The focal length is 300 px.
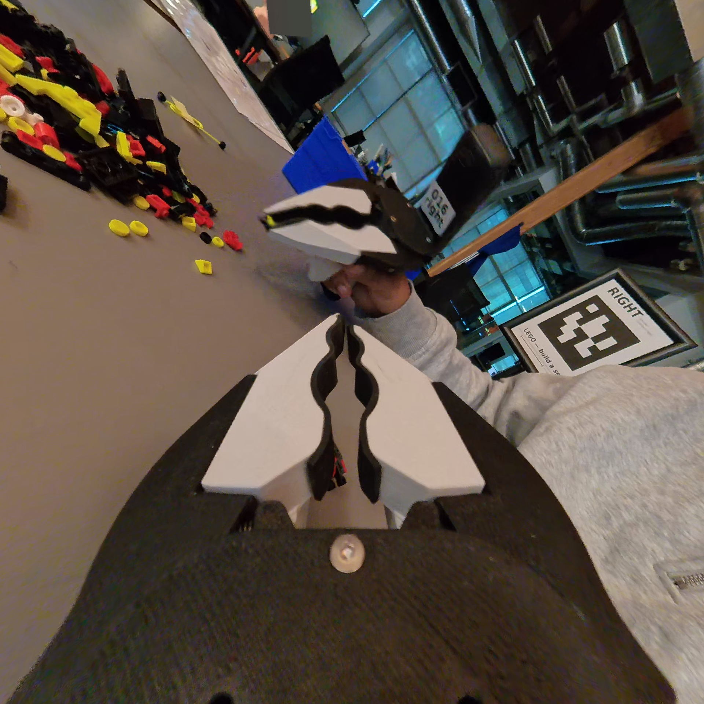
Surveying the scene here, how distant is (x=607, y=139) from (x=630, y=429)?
14.366ft

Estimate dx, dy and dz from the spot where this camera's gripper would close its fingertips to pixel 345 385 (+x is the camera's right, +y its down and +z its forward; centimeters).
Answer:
(-0.6, 4.6, 12.6)

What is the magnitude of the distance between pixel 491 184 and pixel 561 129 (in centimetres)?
464.9

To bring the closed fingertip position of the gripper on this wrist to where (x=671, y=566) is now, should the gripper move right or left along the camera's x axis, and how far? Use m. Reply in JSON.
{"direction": "right", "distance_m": 0.222}

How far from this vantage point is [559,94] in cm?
342.2

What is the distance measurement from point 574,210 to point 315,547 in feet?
14.988

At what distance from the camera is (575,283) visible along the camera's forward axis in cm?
492.2

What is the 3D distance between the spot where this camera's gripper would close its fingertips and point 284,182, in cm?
41.5

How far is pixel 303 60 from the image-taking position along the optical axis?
1.884 meters

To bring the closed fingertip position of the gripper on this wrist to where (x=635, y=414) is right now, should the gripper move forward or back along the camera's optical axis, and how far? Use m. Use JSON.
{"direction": "forward", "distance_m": 0.134}

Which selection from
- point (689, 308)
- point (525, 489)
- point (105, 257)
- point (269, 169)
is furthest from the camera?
point (689, 308)

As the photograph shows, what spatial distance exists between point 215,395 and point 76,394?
2.15 inches

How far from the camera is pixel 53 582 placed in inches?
3.00

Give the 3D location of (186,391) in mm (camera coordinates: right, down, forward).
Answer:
(-76, 18, 136)

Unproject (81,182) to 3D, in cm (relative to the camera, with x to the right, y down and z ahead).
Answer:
(-12.9, -8.1, 14.1)

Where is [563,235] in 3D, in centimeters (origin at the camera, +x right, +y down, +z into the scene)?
(269.3, -148.3, 376.3)

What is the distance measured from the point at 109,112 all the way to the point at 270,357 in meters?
0.171

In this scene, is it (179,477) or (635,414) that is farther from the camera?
(635,414)

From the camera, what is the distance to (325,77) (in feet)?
6.815

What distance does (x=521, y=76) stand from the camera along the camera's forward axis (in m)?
3.607

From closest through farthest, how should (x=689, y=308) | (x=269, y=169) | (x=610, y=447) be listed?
(x=610, y=447) < (x=269, y=169) < (x=689, y=308)

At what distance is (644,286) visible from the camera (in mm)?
2922

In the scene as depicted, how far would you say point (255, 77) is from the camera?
2082 millimetres

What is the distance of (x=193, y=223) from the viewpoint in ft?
0.652

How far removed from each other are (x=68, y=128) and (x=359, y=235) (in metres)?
0.166

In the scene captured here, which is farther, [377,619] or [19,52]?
[19,52]
